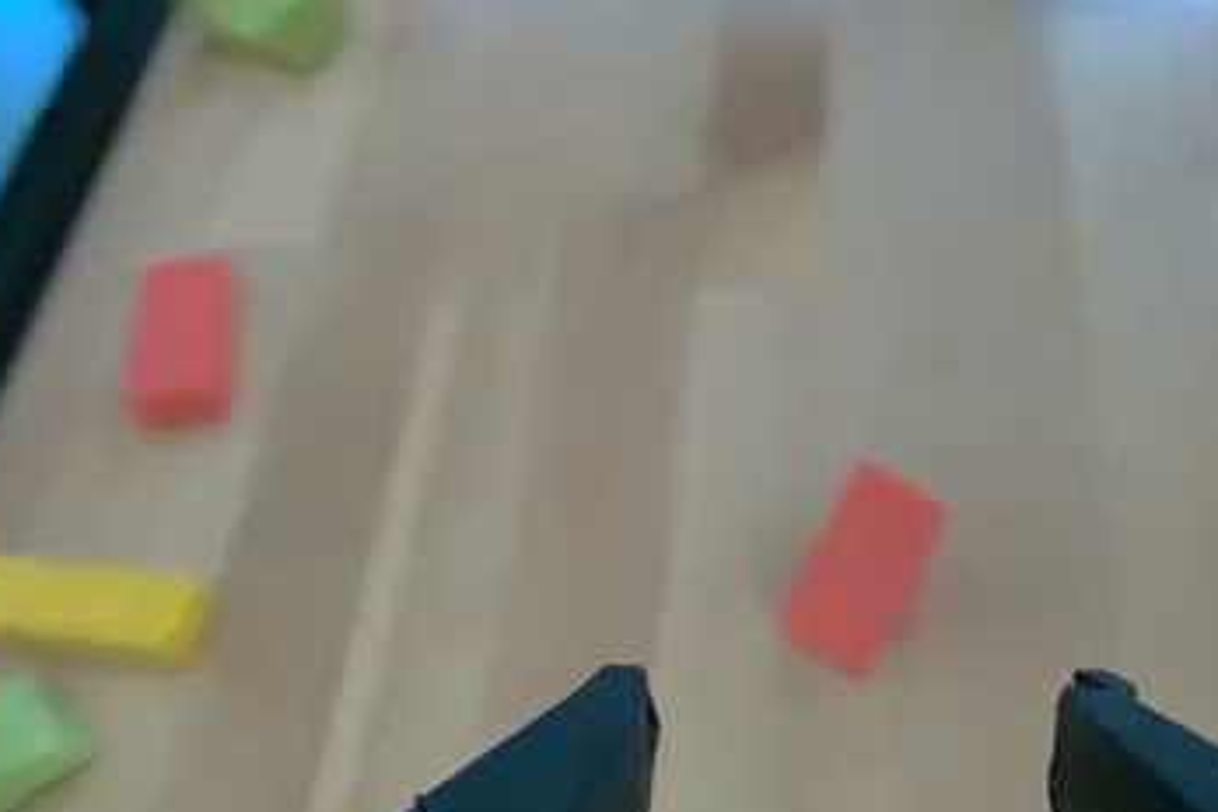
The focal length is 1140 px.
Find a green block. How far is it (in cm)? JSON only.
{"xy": [15, 747], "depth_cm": 31.7}
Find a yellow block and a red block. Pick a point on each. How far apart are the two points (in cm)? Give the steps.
Yellow block: at (124, 614), depth ≈ 33.8 cm
Red block: at (855, 589), depth ≈ 33.3 cm
Gap across the image ≈ 21.8 cm
Depth gap = 33.8 - 33.3 = 0.5 cm
Straight-line distance = √(gap across the image² + depth gap²) = √(21.8² + 0.5²) = 21.8 cm
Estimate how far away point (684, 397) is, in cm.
38.9
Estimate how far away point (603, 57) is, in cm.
48.0
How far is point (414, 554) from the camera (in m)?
0.361
